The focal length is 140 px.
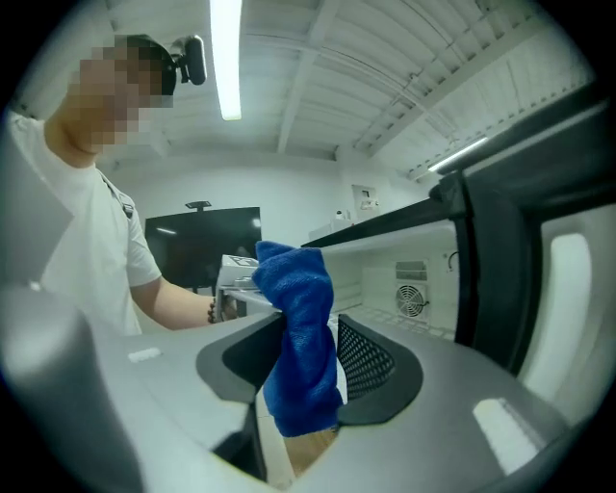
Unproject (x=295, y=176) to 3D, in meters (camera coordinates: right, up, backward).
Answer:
(-0.216, 0.977, -1.994)

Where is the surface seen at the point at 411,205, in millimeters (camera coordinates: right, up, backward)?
(94, 36, -118)

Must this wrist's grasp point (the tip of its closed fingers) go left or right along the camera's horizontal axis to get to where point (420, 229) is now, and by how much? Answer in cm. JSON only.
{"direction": "right", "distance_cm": 10.4}

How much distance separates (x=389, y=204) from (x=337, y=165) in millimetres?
1099

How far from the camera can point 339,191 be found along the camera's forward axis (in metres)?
2.164

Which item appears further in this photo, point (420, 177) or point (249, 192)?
point (420, 177)

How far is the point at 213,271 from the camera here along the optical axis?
1.192 m

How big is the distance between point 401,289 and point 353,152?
8.260ft

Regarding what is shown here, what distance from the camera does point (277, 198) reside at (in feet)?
6.142

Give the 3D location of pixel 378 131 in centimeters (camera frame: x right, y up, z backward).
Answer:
(104.7, 173.5, -178.9)

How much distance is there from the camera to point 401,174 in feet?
9.592

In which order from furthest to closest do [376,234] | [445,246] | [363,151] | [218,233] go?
1. [363,151]
2. [218,233]
3. [445,246]
4. [376,234]

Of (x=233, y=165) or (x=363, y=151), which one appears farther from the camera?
(x=363, y=151)

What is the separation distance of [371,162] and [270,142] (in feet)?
5.589

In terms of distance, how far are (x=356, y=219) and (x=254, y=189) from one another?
57.37 inches

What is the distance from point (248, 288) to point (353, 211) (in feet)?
6.558

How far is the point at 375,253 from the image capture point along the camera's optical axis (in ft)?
1.420

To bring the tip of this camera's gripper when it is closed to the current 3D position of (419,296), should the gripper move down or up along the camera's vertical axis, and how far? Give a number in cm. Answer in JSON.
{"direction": "down", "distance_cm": 7.1}

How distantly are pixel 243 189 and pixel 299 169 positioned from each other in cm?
85.8

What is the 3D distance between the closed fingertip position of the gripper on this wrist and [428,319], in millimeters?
336

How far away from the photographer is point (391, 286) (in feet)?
1.226

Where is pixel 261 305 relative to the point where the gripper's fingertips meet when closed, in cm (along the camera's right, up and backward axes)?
(-4.0, -0.6, -2.1)

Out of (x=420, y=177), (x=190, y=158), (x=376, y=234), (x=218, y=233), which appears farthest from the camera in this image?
(x=420, y=177)

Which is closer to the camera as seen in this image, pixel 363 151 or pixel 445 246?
pixel 445 246

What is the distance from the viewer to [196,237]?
3.885 feet

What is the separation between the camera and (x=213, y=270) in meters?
1.193

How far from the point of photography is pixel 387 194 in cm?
226.2
